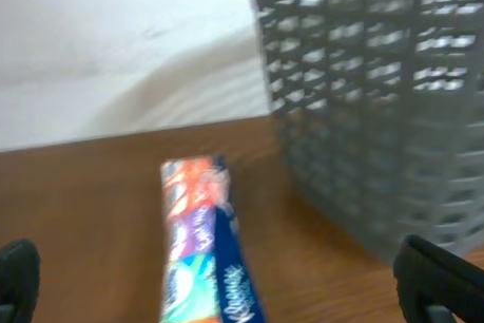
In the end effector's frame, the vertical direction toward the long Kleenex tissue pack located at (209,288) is down.
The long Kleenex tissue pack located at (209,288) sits 6.5 in from the gripper's fingertips.
